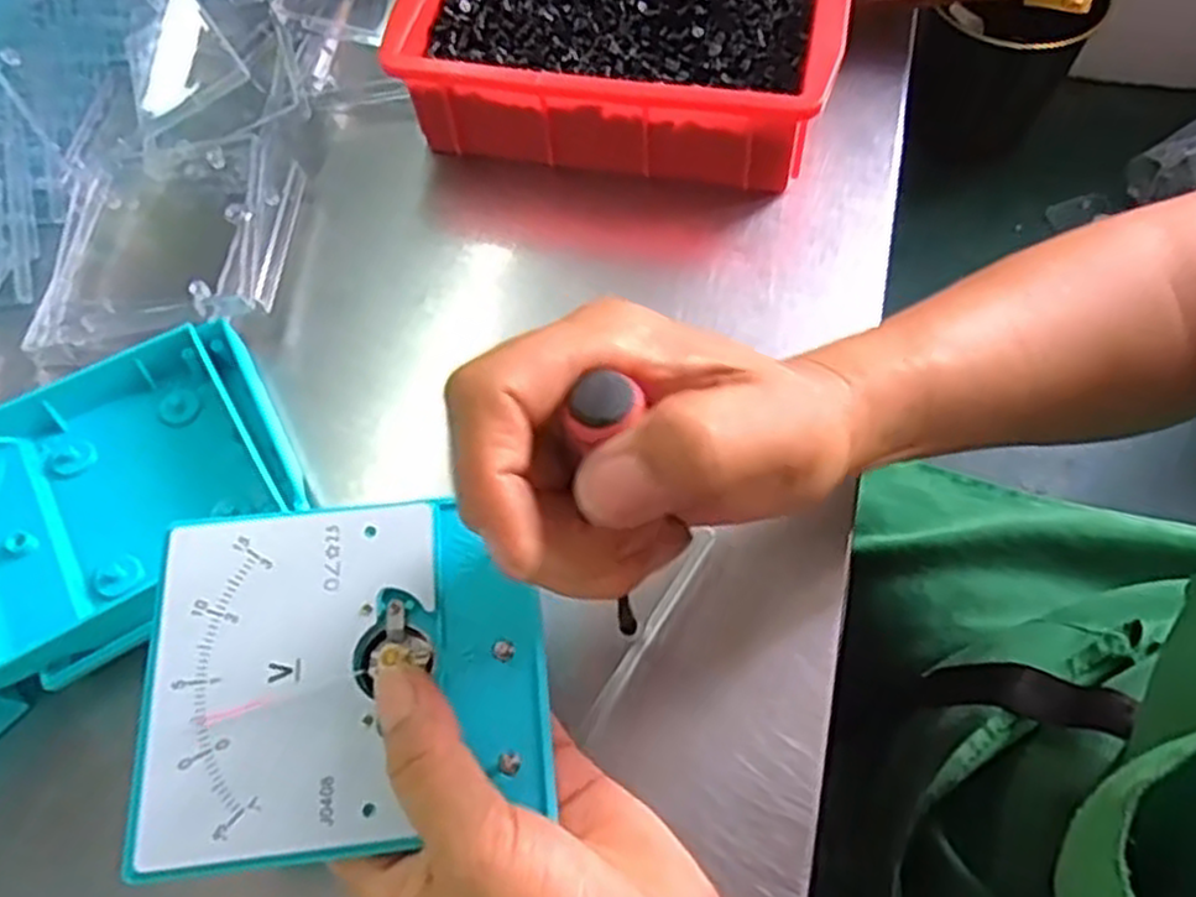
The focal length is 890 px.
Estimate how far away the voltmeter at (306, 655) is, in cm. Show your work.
Edge pixels: (142, 702), (550, 702)
Physical size ≈ 11.9 cm
Size in pixels = 550 - 142 = 408 px
Depth = focal length * physical size / size in pixels = 890 * 11.9 / 408 = 26.0 cm
